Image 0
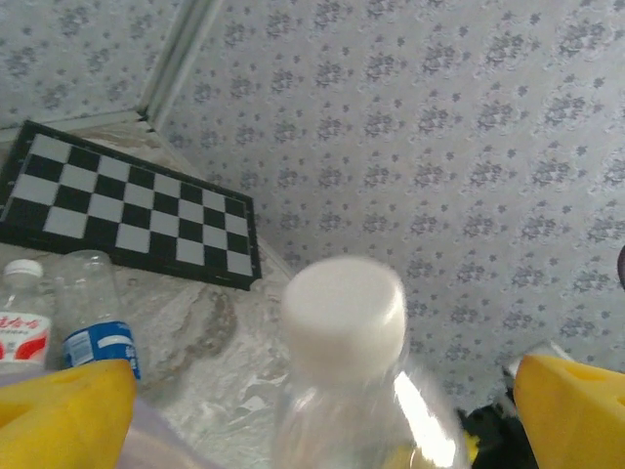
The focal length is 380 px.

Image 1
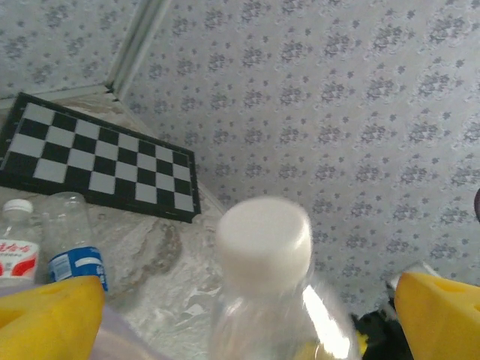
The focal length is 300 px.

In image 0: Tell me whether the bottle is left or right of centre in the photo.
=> Left.
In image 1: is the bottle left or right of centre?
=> Left.
